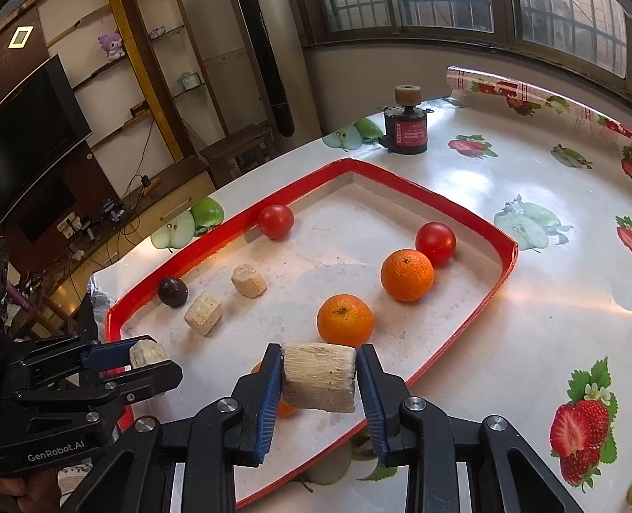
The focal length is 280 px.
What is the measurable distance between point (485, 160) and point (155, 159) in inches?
81.24

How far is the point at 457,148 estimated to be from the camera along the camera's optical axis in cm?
34.1

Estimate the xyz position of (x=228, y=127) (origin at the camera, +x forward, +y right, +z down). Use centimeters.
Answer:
(188.1, -65.2, -98.4)

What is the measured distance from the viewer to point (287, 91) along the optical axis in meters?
1.65

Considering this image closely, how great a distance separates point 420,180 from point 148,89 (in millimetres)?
1932

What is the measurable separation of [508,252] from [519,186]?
0.506ft

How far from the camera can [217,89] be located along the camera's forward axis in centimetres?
170.0

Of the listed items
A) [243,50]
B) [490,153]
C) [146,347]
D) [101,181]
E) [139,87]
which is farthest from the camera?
[243,50]

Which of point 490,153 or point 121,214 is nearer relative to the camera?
point 490,153

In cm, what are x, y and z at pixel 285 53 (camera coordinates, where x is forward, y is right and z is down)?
(148.0, -20.0, -134.7)

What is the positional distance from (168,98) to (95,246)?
3.503 feet

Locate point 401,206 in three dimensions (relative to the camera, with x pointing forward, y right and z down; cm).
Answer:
(26.3, 8.3, -5.0)

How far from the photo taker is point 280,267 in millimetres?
239

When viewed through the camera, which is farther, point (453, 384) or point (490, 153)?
point (490, 153)

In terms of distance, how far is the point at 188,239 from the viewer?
0.29 metres

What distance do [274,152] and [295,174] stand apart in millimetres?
1312

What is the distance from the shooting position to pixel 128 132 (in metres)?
1.48

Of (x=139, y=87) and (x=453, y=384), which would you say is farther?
(x=139, y=87)

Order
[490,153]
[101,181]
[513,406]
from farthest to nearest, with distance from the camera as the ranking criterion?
1. [101,181]
2. [490,153]
3. [513,406]

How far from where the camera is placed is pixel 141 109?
1.44m

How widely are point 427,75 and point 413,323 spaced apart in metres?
1.51

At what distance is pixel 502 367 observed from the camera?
0.14 meters

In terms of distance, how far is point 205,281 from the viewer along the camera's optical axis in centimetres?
24.7
